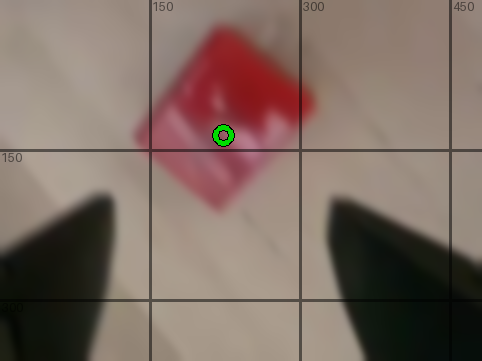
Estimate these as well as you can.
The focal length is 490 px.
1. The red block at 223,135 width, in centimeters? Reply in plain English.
5.7cm wide.
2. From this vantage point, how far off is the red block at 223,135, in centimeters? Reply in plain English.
The depth is 18.0cm.
